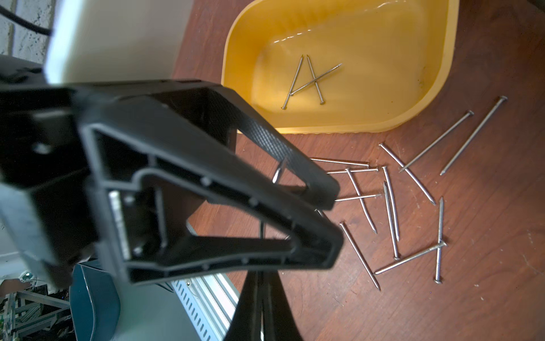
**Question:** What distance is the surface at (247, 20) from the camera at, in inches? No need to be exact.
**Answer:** 10 in

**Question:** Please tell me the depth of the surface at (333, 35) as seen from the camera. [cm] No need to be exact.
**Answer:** 24 cm

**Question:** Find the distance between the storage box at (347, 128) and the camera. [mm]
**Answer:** 170 mm

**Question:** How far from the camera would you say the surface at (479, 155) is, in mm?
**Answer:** 167 mm

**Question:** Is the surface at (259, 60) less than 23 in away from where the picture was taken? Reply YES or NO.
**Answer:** YES

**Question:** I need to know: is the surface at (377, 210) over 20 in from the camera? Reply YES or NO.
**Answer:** NO

